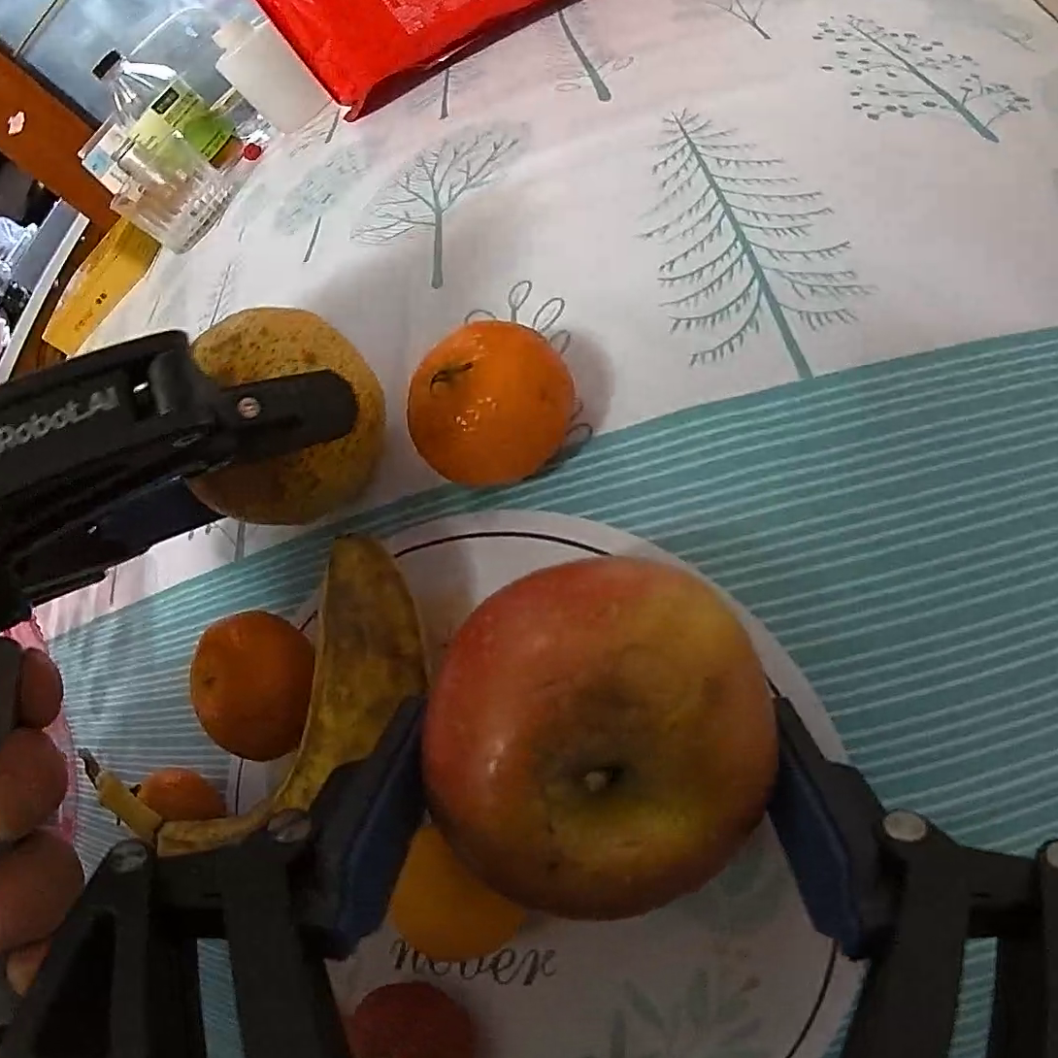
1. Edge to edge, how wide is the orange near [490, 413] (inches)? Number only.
1.7
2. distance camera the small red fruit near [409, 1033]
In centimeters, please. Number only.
10.4
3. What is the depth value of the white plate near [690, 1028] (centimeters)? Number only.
10.6
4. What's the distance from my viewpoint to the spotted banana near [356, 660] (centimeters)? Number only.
13.2
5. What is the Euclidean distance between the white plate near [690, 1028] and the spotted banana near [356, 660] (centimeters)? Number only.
12.1
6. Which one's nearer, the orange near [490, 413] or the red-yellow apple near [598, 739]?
red-yellow apple
